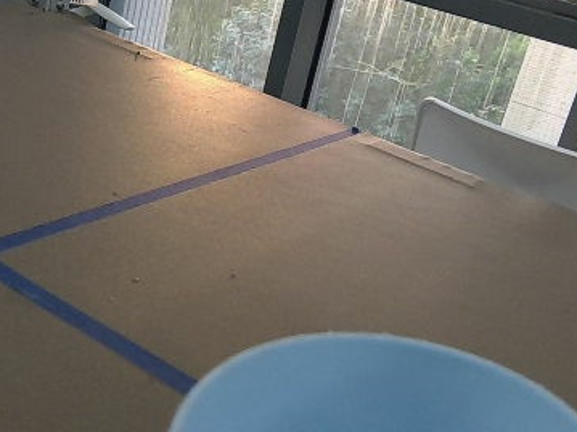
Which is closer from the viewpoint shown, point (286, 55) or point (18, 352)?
point (18, 352)

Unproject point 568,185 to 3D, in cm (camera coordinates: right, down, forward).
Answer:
(42.2, -4.6, 111.1)

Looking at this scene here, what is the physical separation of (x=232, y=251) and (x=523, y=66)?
1.776 metres

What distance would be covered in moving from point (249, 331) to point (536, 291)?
19.5 centimetres

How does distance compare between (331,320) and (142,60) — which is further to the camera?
(142,60)

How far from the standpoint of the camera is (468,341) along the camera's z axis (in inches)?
14.34

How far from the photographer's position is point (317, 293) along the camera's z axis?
372 millimetres

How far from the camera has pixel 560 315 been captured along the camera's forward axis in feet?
1.362

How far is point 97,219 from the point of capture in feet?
1.272

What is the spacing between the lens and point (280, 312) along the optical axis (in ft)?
1.137

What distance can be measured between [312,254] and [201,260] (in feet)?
0.222

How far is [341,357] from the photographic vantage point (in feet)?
0.608

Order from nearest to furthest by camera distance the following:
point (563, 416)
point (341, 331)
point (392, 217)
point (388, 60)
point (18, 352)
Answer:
point (563, 416)
point (18, 352)
point (341, 331)
point (392, 217)
point (388, 60)

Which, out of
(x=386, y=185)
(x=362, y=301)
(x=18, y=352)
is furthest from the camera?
(x=386, y=185)

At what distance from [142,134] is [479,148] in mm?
787

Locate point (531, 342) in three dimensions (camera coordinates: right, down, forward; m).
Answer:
(0.122, 0.064, 0.378)

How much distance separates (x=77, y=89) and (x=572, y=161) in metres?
0.776

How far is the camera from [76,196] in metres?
0.405

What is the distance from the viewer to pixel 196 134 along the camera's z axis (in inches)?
21.45

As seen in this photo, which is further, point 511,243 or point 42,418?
point 511,243

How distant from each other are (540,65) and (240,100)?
1.511 metres

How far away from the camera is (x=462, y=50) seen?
6.752ft

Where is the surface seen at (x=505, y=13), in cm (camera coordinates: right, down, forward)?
(58.2, -54.3, 193.9)
